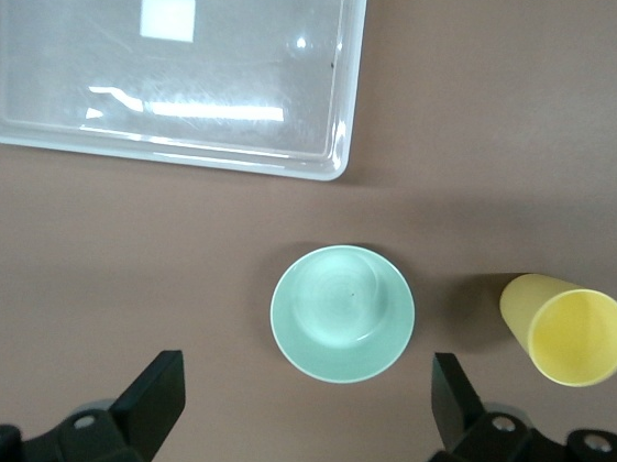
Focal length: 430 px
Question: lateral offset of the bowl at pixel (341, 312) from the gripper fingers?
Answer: right by 0.6 inches

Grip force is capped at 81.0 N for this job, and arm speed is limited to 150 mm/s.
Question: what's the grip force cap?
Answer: 81.0 N

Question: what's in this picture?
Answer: A mint-green bowl, a yellow cup and a clear plastic bin or lid on a brownish surface, with two black gripper fingers at the bottom edge.

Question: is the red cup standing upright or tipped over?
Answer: The cup is yellow, not red, and it looks tilted in this view.

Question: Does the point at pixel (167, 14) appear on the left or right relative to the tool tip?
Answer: left

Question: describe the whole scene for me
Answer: Looking down on a plain brownish surface, there's a mint-green bowl near the middle and a yellow cup at the right edge. A clear plastic container or lid with bright reflections fills the upper left. Two black gripper fingers come in from the bottom corners.

